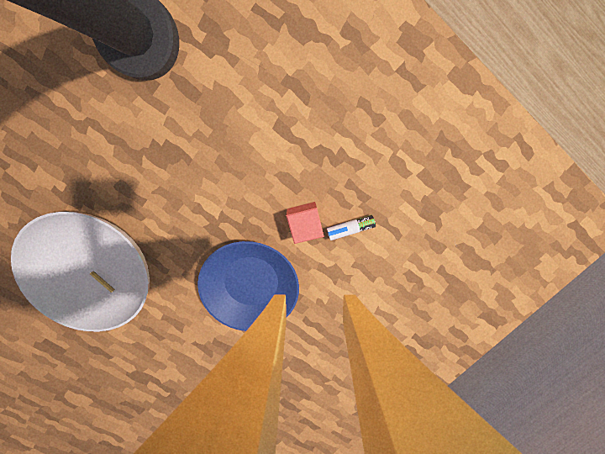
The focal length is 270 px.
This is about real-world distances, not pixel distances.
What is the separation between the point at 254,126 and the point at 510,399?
64.3 centimetres

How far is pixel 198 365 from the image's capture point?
18.05 inches

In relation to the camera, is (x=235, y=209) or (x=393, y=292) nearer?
(x=235, y=209)

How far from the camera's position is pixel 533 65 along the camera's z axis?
2.995ft

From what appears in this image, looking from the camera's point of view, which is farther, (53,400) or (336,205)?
(53,400)

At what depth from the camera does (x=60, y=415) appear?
0.486m

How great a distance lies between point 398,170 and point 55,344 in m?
0.593

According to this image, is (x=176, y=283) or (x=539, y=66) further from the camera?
(x=539, y=66)

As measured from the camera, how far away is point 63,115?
13.50 inches

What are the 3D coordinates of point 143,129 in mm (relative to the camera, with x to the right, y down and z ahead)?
(-202, -123, 349)

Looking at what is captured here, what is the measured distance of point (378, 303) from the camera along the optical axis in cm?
42.9

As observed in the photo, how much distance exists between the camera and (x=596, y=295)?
493 mm

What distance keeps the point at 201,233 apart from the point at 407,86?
333 millimetres

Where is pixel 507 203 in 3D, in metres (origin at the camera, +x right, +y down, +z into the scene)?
(0.287, -0.032, 0.385)

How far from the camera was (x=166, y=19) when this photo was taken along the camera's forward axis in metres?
0.299

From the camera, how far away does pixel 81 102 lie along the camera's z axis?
1.113 feet

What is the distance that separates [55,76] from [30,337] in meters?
0.396
